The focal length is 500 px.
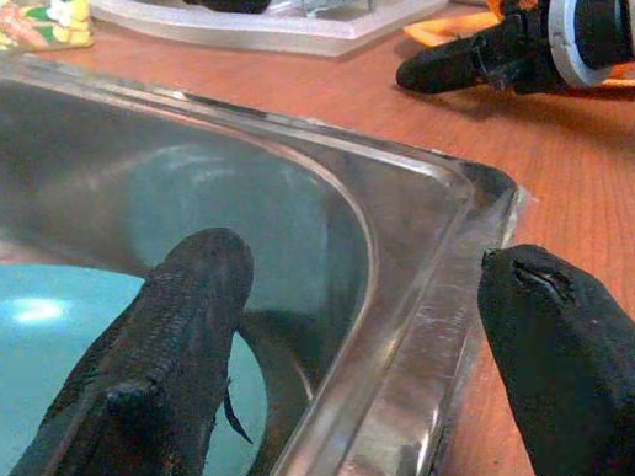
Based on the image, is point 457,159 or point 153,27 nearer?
point 457,159

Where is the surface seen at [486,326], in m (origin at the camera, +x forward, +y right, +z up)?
(0.100, 0.034, -0.018)

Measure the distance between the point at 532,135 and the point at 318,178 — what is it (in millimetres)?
138

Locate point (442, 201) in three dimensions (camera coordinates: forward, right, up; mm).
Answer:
(211, 53, 15)

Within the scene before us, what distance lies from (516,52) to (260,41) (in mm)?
215

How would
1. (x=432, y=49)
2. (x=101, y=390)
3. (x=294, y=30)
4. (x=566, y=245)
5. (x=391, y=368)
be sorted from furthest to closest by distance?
(x=294, y=30), (x=432, y=49), (x=566, y=245), (x=391, y=368), (x=101, y=390)

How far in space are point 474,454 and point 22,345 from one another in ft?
0.911

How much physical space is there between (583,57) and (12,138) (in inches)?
14.04

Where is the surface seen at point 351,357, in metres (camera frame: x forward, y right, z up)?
(0.136, 0.009, -0.032)

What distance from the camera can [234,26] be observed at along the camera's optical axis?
15.74 inches

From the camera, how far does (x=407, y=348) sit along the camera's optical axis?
5.53 inches

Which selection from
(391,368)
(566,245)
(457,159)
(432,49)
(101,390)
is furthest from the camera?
(432,49)

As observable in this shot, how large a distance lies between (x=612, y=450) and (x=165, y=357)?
0.188ft

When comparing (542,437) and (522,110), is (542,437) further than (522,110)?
No

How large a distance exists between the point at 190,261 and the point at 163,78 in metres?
0.299

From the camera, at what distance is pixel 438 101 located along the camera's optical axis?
0.326m

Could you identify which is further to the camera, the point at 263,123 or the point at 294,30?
the point at 294,30

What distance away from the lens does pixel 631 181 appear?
0.247m

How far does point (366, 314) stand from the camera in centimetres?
15.2

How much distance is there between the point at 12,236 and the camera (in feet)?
1.211

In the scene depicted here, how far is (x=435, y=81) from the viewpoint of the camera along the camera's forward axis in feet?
1.042

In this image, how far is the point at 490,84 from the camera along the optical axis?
0.290 metres

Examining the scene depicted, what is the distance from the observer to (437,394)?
12.8cm
